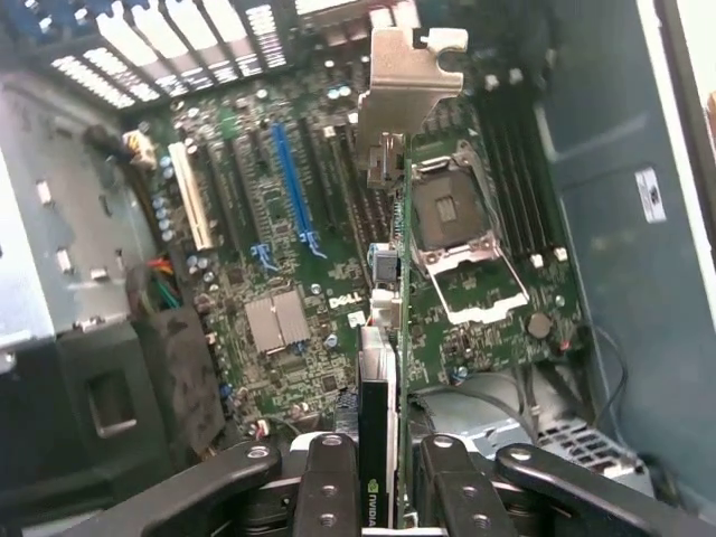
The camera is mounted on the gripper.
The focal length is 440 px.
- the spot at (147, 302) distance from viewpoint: 29.3 centimeters.
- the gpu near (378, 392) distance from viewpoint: 12.6 centimeters.
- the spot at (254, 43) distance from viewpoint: 30.3 centimeters.
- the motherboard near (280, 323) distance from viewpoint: 35.5 centimeters.
